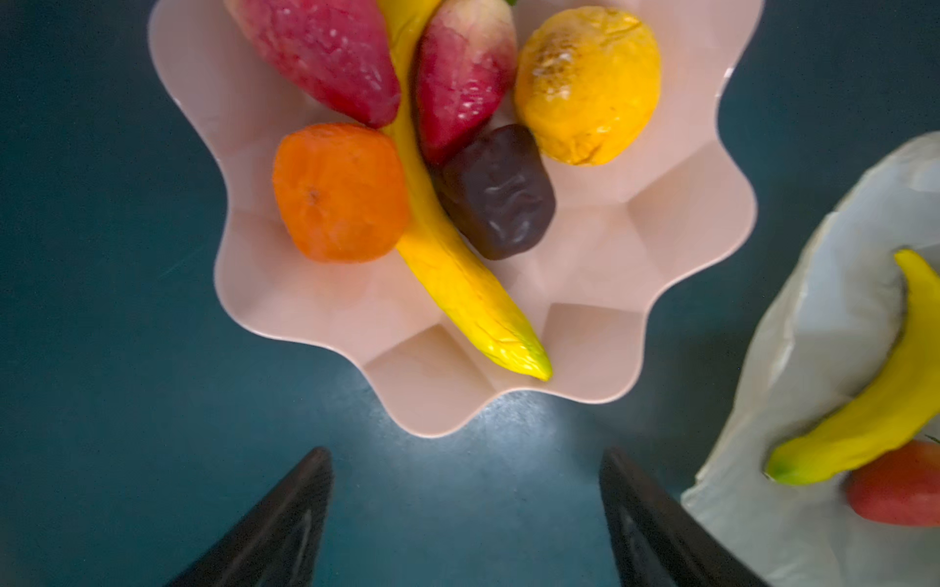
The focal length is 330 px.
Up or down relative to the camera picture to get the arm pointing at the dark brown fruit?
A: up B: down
A
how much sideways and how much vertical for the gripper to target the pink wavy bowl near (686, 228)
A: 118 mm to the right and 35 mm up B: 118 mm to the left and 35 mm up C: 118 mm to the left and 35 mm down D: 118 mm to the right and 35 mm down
A
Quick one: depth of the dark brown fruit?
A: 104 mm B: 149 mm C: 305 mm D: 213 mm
B
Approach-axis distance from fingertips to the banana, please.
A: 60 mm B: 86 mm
B
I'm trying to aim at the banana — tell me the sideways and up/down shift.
2 mm to the left and 19 mm up
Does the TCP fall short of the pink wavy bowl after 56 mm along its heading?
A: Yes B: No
A
